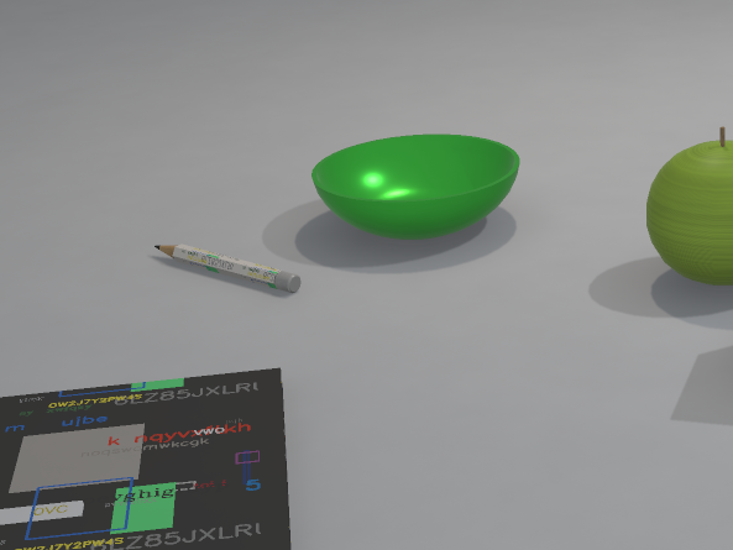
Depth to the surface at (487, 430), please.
29.4 inches.

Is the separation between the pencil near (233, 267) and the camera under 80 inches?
Yes.

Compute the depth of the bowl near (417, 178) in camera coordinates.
40.9 inches.

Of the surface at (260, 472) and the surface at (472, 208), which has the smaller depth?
The surface at (260, 472).

